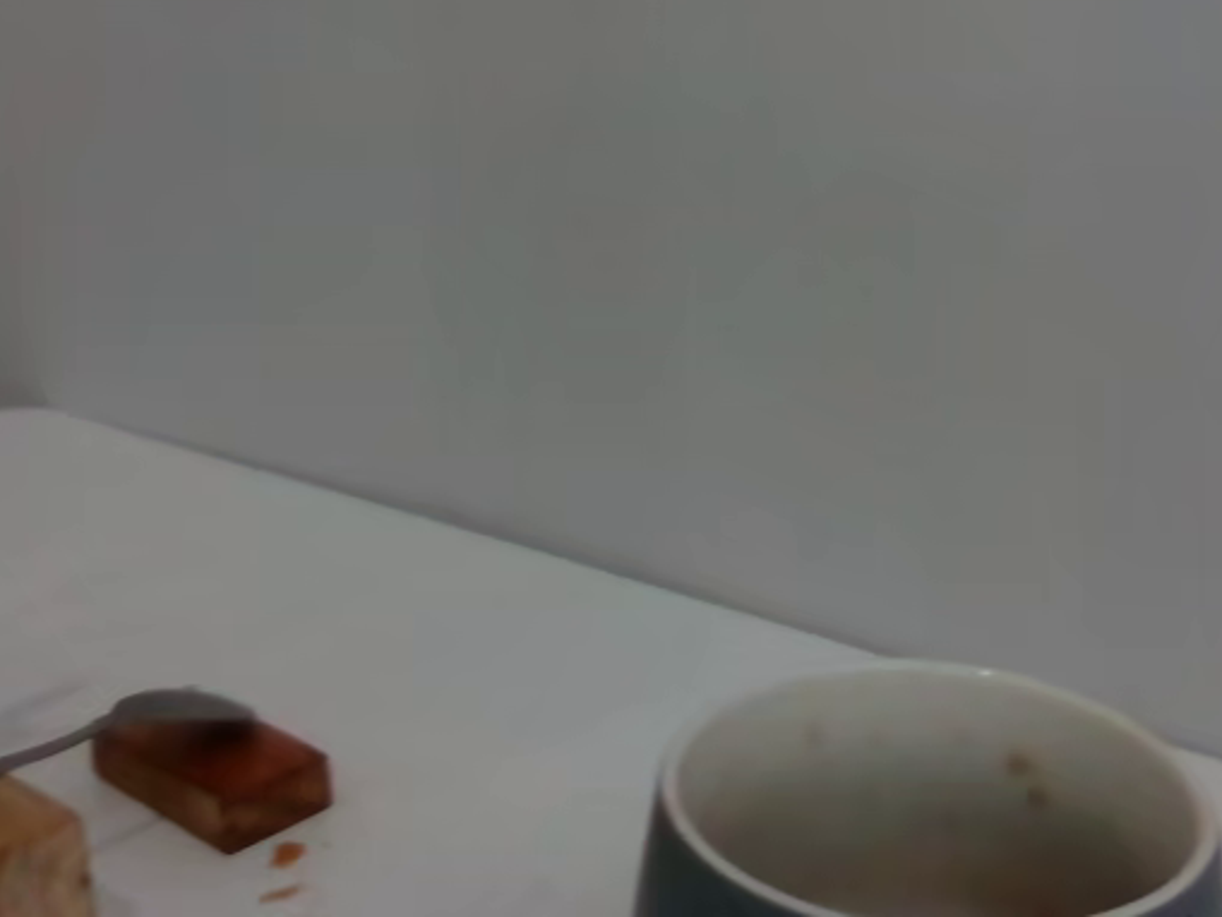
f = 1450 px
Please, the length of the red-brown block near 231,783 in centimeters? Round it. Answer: Roughly 7 centimetres at its longest.
